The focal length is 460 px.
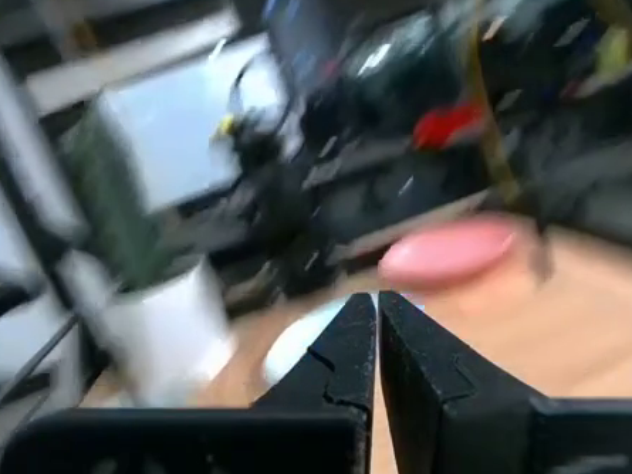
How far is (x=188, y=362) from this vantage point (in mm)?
577

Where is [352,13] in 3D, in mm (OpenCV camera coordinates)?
(227, -1364, 2802)

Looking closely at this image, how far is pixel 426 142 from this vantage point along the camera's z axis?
3.021 m

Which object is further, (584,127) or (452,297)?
(584,127)

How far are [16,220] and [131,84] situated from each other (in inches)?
108.41

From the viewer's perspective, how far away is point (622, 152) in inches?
120.49

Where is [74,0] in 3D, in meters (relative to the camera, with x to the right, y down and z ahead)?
(-1.455, -1.428, 2.817)

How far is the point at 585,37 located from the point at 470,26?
72.7 cm

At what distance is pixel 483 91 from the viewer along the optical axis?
2.881 m

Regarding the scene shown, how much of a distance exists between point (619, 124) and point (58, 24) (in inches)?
142.54

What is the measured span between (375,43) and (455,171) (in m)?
1.065

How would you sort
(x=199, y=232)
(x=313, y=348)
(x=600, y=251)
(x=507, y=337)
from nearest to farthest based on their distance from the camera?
1. (x=313, y=348)
2. (x=507, y=337)
3. (x=600, y=251)
4. (x=199, y=232)

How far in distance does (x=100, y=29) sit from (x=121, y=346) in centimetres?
299.9

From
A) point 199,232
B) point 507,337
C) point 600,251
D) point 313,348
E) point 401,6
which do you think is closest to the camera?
point 313,348

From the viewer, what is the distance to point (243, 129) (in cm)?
65.5

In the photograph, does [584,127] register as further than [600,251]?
Yes

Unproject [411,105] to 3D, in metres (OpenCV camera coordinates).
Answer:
(0.615, -0.846, 2.960)

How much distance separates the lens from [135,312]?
0.523 meters

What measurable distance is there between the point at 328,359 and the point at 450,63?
3127 mm

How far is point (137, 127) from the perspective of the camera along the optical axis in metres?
3.229

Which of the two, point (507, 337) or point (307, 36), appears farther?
point (307, 36)

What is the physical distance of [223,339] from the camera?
0.636m

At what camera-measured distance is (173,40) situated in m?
3.017
